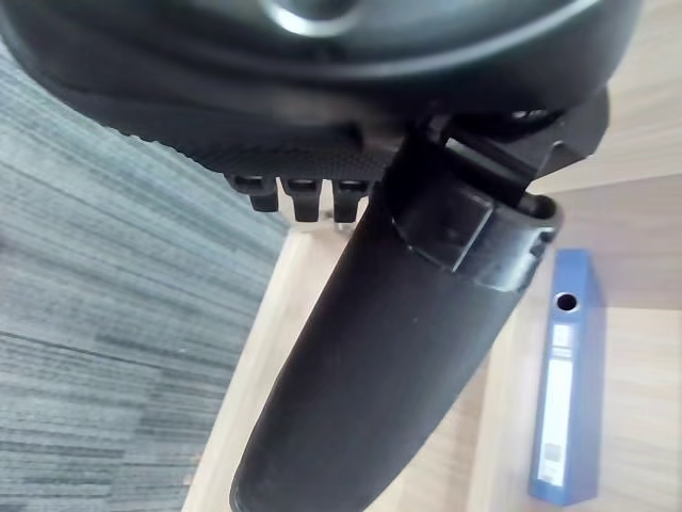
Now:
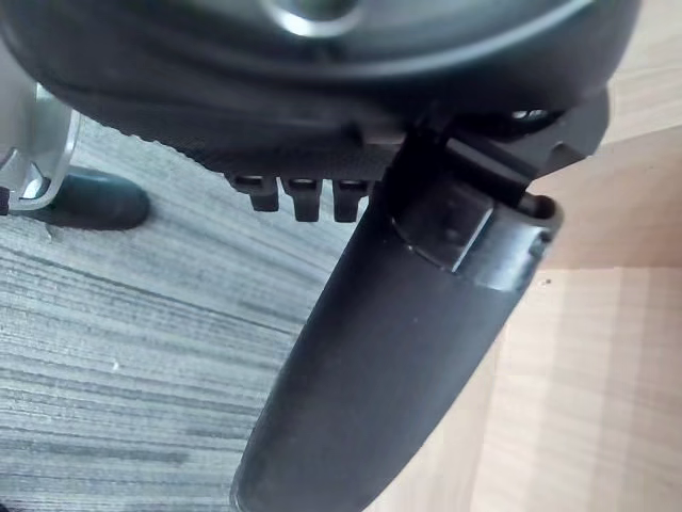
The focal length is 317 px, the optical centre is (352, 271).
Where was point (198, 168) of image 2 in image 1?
[56, 192]
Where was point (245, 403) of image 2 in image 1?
[101, 446]
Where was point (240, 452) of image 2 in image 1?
[93, 497]
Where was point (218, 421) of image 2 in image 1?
[66, 467]
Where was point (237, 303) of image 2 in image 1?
[94, 337]
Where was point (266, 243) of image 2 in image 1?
[137, 273]
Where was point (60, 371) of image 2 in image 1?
out of view
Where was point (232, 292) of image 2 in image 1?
[89, 326]
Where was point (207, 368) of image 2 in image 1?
[53, 410]
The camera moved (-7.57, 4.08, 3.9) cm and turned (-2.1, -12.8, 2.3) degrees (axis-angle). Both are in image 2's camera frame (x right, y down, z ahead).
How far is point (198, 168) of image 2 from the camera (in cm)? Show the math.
Same point in image 1: (56, 192)
Lens distortion: small
Corrected for the turn = (56, 192) rotated by (2.1, 12.8, -2.3) degrees = (163, 202)
Shift in x = 163 − 198 = -35 px
Pixels from centre = 163 − 352 = -189 px
Depth = (focal length × move right − pixels from centre × move ahead) ÷ shift = (317 × (-7.57) − (-189) × 3.9) ÷ (-35) = (-2399.69 − (-737.1)) ÷ (-35) = -1662.59 ÷ (-35) = 47.5 cm
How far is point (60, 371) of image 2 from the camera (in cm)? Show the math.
Same point in image 1: out of view, so can't triangulate
Depth by eye ≈ 37.7 cm
